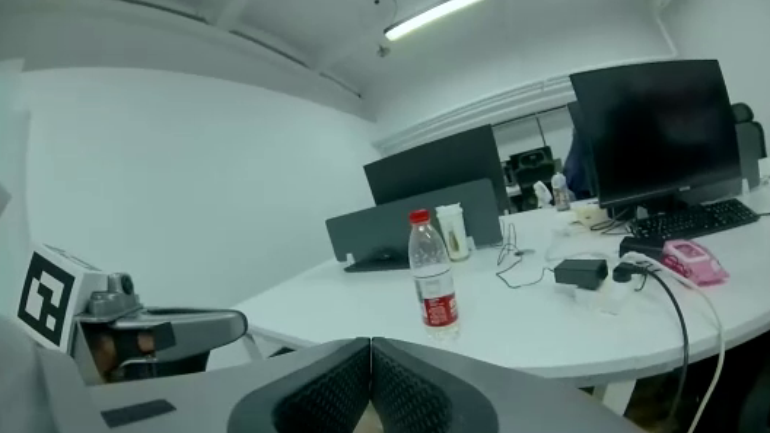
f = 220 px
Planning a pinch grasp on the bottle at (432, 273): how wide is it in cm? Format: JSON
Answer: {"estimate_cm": 6.0}
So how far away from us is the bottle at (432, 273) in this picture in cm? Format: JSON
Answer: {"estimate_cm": 33.0}
